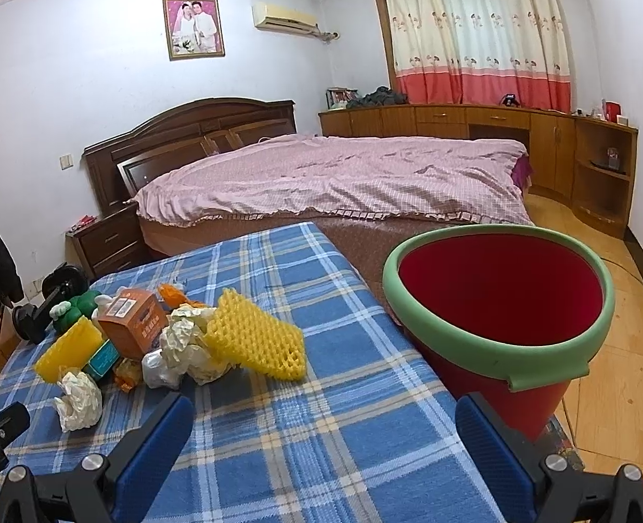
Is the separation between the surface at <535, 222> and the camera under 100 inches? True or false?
True.
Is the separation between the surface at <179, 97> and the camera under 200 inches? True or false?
True.
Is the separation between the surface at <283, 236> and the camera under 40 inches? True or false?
True.
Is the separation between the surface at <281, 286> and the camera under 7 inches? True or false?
False.
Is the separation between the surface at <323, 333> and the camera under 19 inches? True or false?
True.
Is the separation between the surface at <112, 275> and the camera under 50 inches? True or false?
True.
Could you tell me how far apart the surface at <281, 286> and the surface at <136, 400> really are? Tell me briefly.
Approximately 7.9 inches.
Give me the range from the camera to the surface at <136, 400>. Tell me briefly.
About 8.9 inches.
